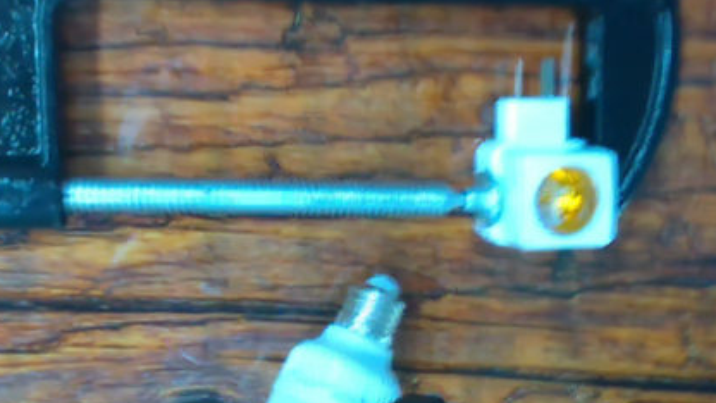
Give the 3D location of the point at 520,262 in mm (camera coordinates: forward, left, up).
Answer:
(361, -74, -28)

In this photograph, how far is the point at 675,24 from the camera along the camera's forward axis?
0.343 meters

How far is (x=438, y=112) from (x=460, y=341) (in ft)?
0.347

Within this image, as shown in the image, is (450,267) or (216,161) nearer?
(216,161)

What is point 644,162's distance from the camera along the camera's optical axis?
0.344 metres

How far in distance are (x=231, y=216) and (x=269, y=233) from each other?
18mm

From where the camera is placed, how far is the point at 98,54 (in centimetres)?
30.9

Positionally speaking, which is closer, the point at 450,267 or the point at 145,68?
the point at 145,68

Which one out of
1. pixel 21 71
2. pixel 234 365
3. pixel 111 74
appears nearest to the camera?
pixel 21 71

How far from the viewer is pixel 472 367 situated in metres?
0.364

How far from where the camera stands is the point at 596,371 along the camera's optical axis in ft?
1.236

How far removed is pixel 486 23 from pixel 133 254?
0.594ft

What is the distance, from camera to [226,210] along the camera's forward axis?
312 millimetres

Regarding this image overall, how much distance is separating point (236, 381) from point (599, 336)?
0.562 ft

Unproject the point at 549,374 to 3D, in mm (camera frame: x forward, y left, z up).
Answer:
(372, -90, -81)

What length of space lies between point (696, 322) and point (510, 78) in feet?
0.499

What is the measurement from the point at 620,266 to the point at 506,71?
0.108 metres

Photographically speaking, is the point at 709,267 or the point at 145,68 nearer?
the point at 145,68

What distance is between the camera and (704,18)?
0.361m

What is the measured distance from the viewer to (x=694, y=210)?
0.375 metres

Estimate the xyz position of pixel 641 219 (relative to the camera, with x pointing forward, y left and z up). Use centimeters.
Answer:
(37.0, -13.2, -0.8)

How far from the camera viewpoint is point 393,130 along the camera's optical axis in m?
0.340

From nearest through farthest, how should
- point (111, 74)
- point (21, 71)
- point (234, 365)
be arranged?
point (21, 71), point (111, 74), point (234, 365)
